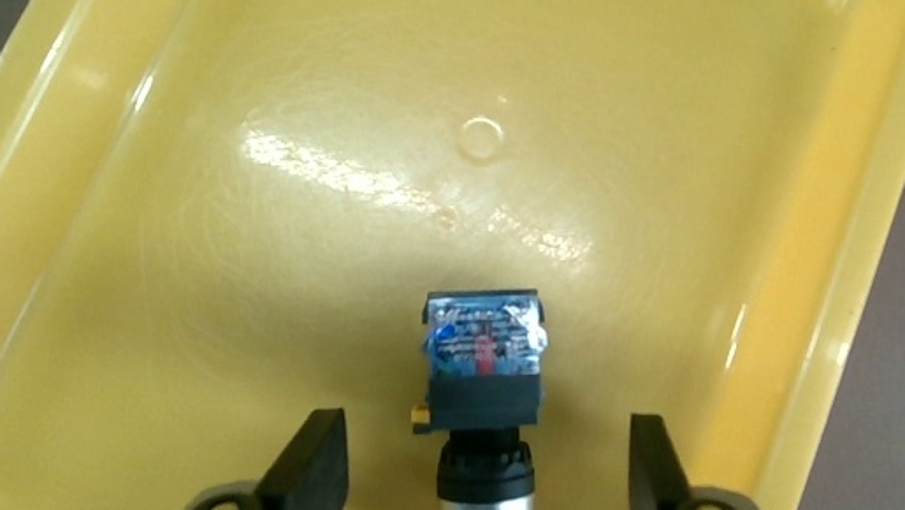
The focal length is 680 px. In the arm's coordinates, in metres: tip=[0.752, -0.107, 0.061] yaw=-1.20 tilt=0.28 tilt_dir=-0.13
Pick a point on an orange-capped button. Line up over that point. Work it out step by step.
Orange-capped button: at (480, 428)
Spot straight below the gripper: (482, 418)
Error right in the picture ≈ 0.000 m
Error up in the picture ≈ -0.003 m
Picture right, in the arm's axes = (cos(yaw), sin(yaw)) = (cos(-1.20), sin(-1.20)) = (0.362, -0.932)
Picture up, in the arm's axes = (-sin(yaw), cos(yaw)) = (0.932, 0.362)
Move = error right · picture right + error up · picture up = 0.000 · (0.362, -0.932) + (-0.003) · (0.932, 0.362) = (-0.003, -0.001) m
New position = tip + move = (0.752, -0.107) + (-0.003, -0.001) = (0.749, -0.108) m
Distance to move = √((-0.003)² + (-0.001)²) = 0.003 m
Lined up before moving (within 0.02 m)? 0.003 < 0.02, so yes
